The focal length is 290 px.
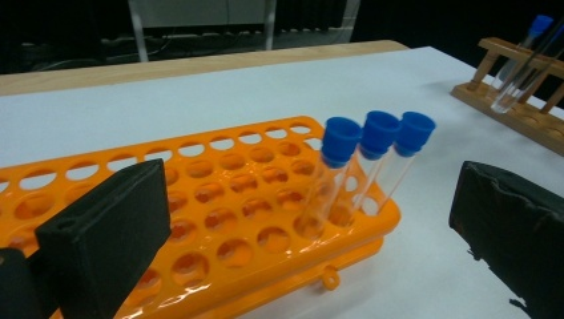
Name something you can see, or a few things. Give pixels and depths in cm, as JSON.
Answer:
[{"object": "blue-capped tube", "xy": [536, 28], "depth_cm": 34.3}, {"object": "orange tube rack", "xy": [200, 193], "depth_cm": 18.0}, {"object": "wooden tube rack", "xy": [538, 126], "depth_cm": 36.7}]

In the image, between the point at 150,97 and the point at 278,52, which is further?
the point at 278,52

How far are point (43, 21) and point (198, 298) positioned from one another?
1857 mm

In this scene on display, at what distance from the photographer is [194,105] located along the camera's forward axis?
33.3 centimetres

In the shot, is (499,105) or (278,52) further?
(278,52)

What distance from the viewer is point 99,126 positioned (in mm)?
284

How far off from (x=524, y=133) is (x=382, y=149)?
0.363 m

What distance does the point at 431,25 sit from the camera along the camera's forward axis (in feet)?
3.753

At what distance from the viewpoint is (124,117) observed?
0.989ft

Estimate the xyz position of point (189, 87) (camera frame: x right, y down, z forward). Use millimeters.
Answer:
(-117, -92, 364)

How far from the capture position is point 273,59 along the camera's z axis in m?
0.509

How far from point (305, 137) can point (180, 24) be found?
162.7 cm

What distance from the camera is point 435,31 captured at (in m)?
1.135

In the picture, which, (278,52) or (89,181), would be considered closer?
(89,181)

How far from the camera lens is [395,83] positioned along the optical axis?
0.450 m

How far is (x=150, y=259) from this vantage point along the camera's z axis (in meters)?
0.076

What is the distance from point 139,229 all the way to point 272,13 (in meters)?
1.861

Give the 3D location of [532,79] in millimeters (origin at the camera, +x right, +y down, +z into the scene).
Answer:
(324, -105, 370)
